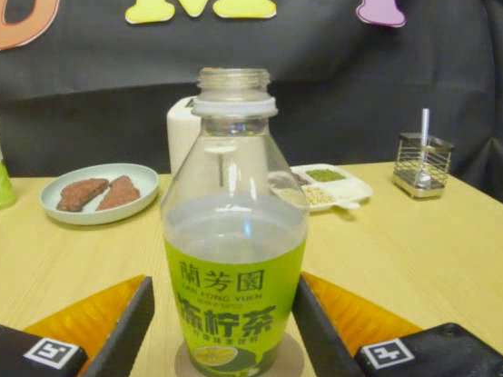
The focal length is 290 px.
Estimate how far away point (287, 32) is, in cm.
55.9
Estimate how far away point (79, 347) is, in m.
0.069
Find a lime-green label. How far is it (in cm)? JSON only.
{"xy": [232, 296], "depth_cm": 10.8}
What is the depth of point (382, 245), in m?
0.300
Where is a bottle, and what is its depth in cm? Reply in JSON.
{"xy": [232, 201], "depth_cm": 10.9}
